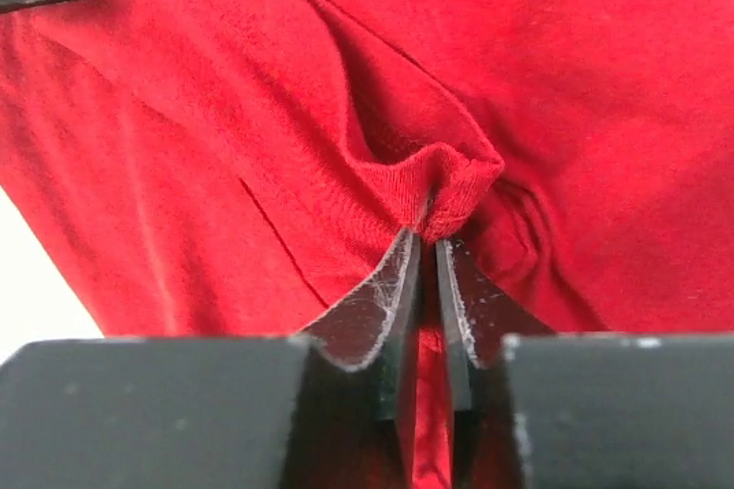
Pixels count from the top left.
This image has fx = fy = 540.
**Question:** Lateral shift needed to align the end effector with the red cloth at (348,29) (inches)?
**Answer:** 0.9 left

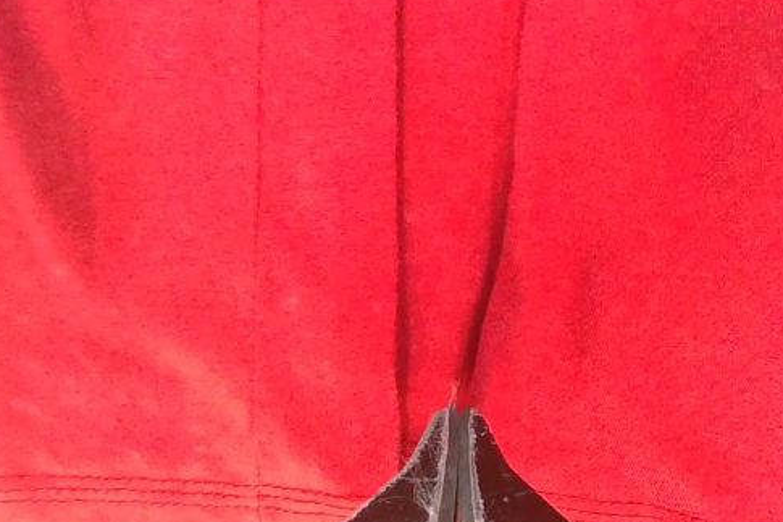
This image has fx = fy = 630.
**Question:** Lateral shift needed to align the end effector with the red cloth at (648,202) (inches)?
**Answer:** 1.7 right

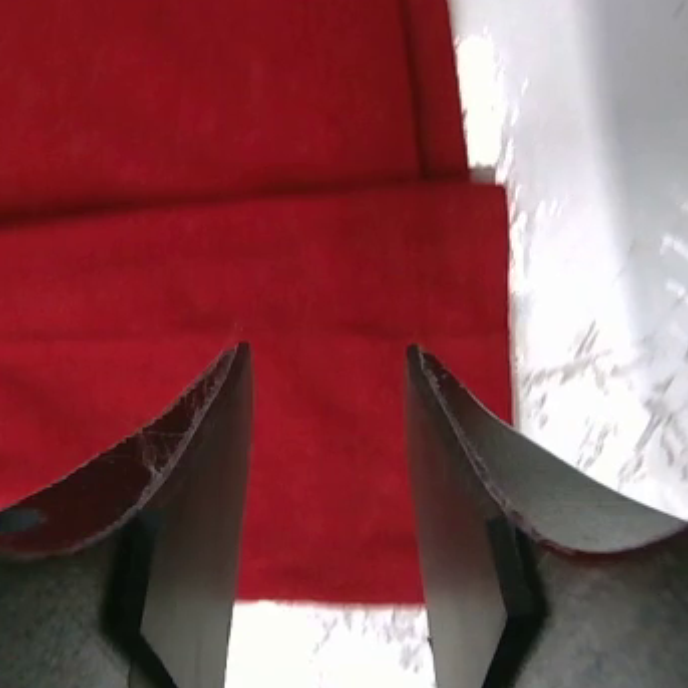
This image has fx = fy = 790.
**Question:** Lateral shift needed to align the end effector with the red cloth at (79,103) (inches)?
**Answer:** 2.3 left

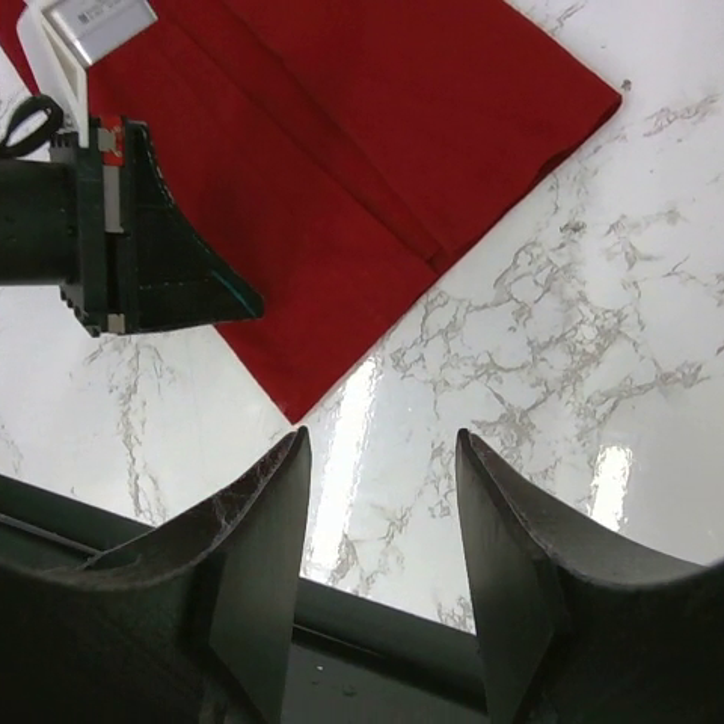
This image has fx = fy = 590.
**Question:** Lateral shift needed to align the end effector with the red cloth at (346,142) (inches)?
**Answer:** 0.9 left

